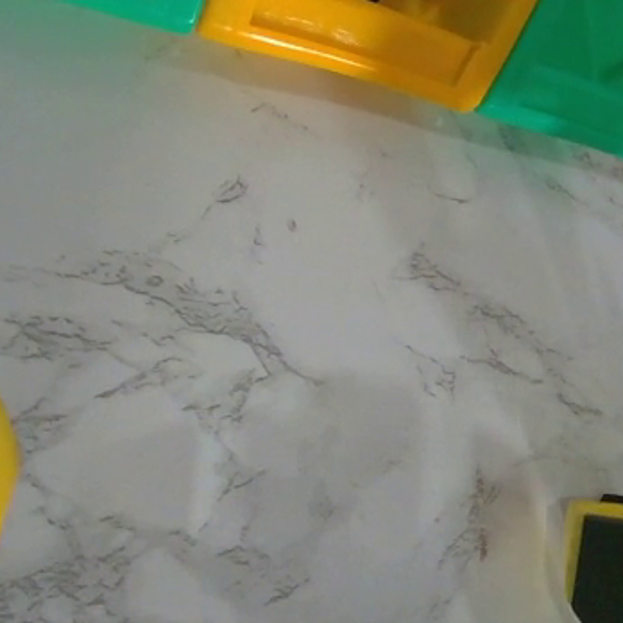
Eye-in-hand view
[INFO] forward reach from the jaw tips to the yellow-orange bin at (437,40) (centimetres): 20.0
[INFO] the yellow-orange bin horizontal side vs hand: right
